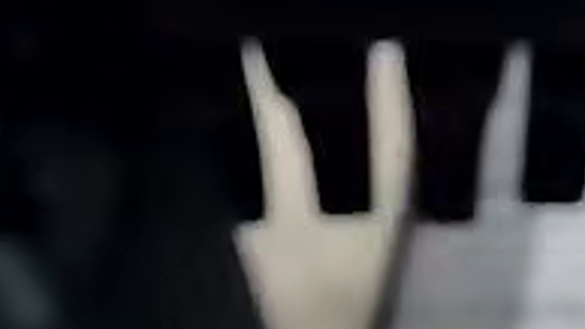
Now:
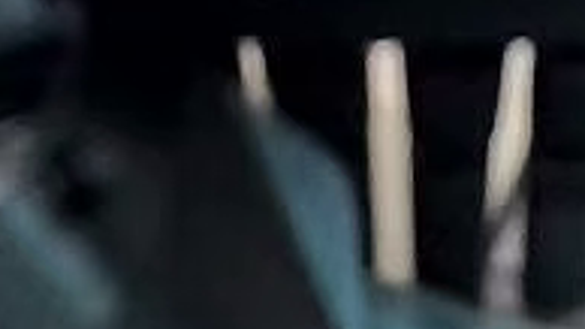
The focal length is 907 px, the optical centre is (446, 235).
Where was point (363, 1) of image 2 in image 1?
on the gripper
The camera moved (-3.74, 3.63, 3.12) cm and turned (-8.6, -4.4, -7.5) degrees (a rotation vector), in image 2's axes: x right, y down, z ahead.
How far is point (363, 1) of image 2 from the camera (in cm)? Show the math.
Match in image 1: it moves with the camera, so can't triangulate
Depth by eye: about 6.8 cm
